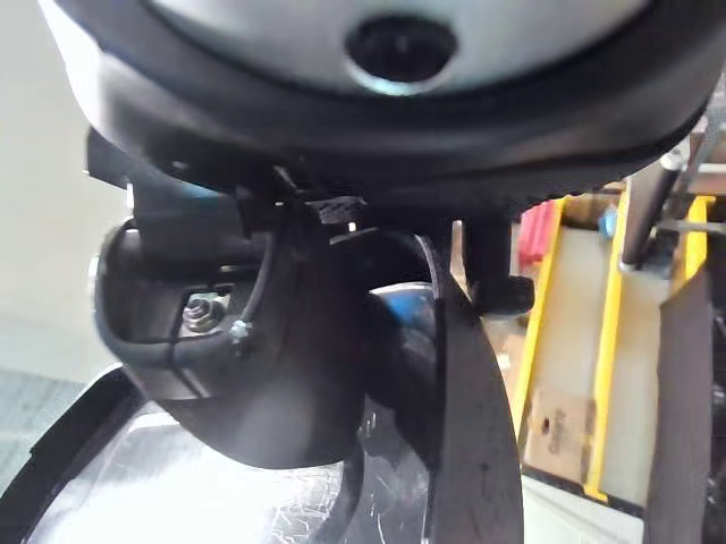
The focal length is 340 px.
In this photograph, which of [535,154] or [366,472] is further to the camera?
[366,472]

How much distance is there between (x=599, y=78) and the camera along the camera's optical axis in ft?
0.150

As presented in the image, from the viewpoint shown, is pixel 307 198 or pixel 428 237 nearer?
pixel 307 198

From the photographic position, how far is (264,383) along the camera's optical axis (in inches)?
2.48

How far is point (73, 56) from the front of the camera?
46mm

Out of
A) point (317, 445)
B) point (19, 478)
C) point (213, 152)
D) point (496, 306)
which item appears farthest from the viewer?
point (19, 478)

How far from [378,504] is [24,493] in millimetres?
197

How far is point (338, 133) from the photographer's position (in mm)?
50

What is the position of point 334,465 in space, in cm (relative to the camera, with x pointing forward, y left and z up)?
(8.7, 0.9, -4.8)

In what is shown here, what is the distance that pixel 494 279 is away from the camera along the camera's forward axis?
0.113 metres

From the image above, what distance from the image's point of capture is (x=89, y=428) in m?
0.172

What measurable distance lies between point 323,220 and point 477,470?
6.5 cm

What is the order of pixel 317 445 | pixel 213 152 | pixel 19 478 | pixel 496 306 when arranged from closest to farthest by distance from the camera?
pixel 213 152 < pixel 317 445 < pixel 496 306 < pixel 19 478

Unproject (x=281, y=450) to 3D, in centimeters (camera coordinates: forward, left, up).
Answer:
(7.6, 1.9, -3.8)

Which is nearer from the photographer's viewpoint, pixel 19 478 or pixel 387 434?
pixel 387 434

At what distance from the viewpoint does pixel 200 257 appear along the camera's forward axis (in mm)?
62

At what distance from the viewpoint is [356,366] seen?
0.081 meters

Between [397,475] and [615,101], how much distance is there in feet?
0.255

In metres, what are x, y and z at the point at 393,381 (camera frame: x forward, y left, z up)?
(0.080, -0.005, -0.024)

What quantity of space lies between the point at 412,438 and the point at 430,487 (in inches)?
0.47

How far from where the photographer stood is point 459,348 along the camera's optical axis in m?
0.078

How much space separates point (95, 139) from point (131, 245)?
0.021m
